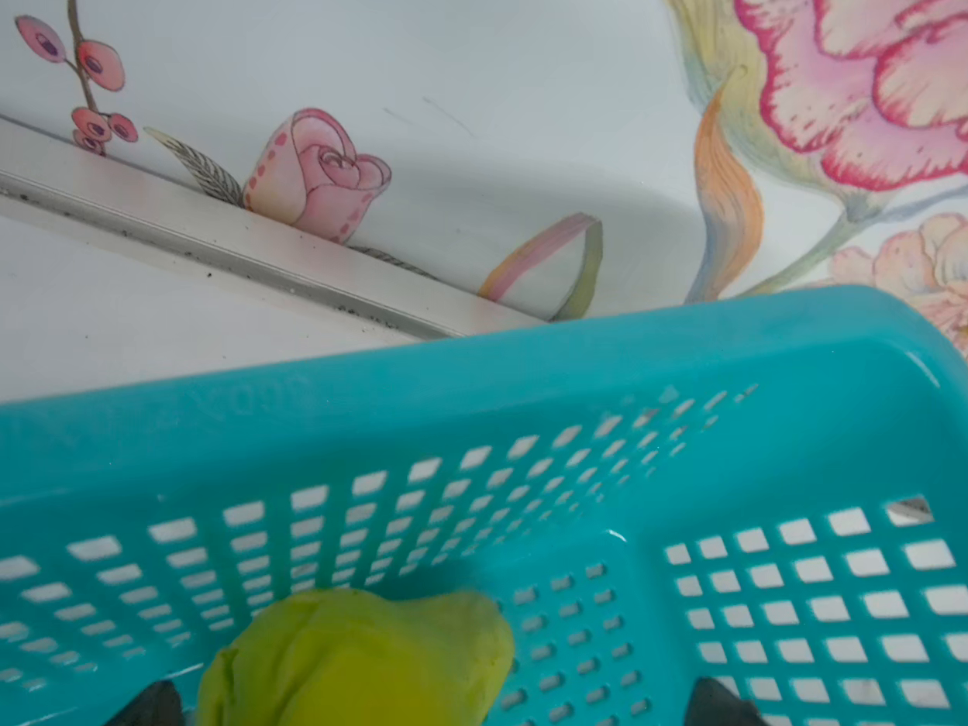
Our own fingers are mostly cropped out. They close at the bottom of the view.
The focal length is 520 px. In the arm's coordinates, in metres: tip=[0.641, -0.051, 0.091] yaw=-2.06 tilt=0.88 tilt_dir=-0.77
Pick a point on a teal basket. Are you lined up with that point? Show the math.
Teal basket: pixel (732, 490)
Going straight down, the gripper lands at: (427, 706)
Gap right in the picture ≈ 0.105 m
Gap up in the picture ≈ 0.050 m
Picture right, in the arm's axes = (cos(yaw), sin(yaw)) = (cos(-2.06), sin(-2.06)) = (-0.470, -0.883)
Picture up, in the arm's axes = (-sin(yaw), cos(yaw)) = (0.883, -0.470)
Move = gap right × picture right + gap up × picture up = 0.105 × (-0.470, -0.883) + 0.050 × (0.883, -0.470) = (-0.005, -0.116) m
Goal = tip + move = (0.641, -0.051) + (-0.005, -0.116) = (0.636, -0.167) m
Length of the move = √((-0.005)² + (-0.116)²) = 0.116 m
Lined up (within 0.02 m)? 0.116 ≥ 0.02, so no
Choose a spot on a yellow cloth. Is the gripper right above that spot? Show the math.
Yellow cloth: pixel (344, 700)
Going straight down, the gripper lands at: (427, 706)
Gap right in the picture ≈ -0.016 m
Gap up in the picture ≈ 0.002 m
Picture right, in the arm's axes = (cos(yaw), sin(yaw)) = (cos(-2.06), sin(-2.06)) = (-0.470, -0.883)
Picture up, in the arm's axes = (-sin(yaw), cos(yaw)) = (0.883, -0.470)
Move = gap right × picture right + gap up × picture up = -0.016 × (-0.470, -0.883) + 0.002 × (0.883, -0.470) = (0.009, 0.013) m
Goal = tip + move = (0.641, -0.051) + (0.009, 0.013) = (0.650, -0.038) m
Length of the move = √(0.009² + 0.013²) = 0.016 m
Lined up (within 0.02 m)? 0.016 < 0.02, so yes
